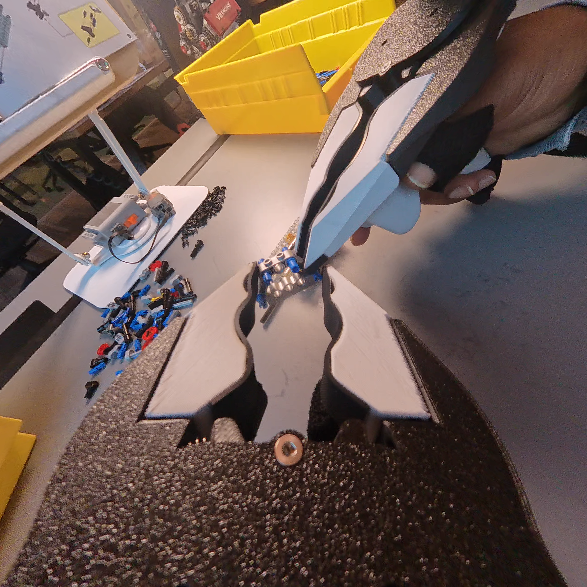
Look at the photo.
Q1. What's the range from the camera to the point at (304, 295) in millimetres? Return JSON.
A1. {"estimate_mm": 220}

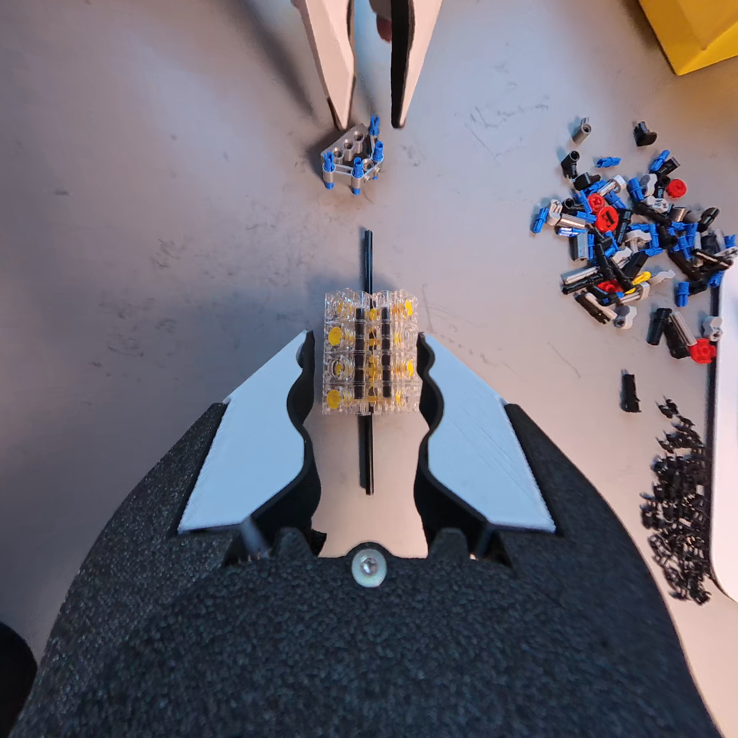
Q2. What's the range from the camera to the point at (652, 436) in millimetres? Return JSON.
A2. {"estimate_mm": 195}

